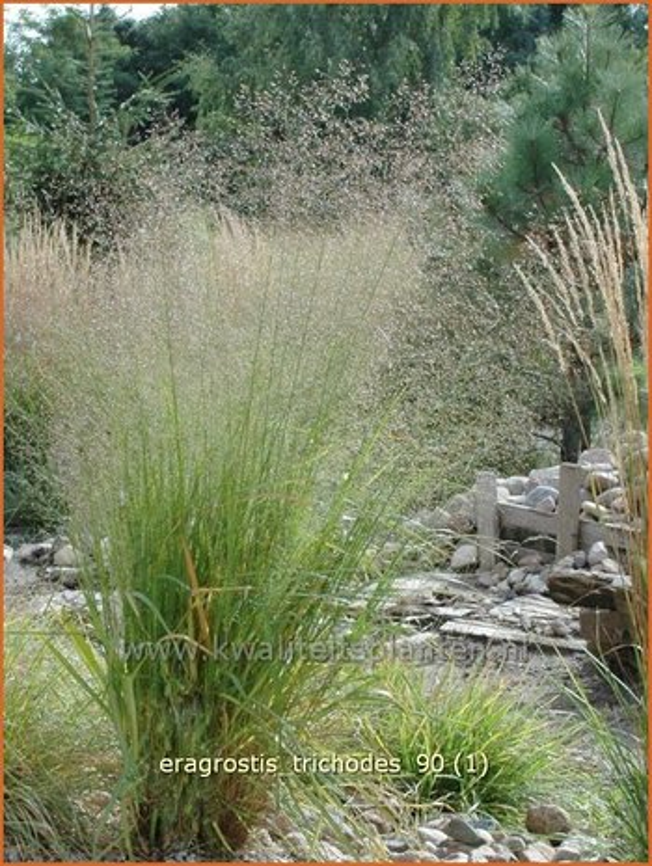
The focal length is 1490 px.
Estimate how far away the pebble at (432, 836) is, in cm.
296.3
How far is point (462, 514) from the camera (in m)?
6.320
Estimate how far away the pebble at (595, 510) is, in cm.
600.4
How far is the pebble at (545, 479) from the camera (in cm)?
682.0
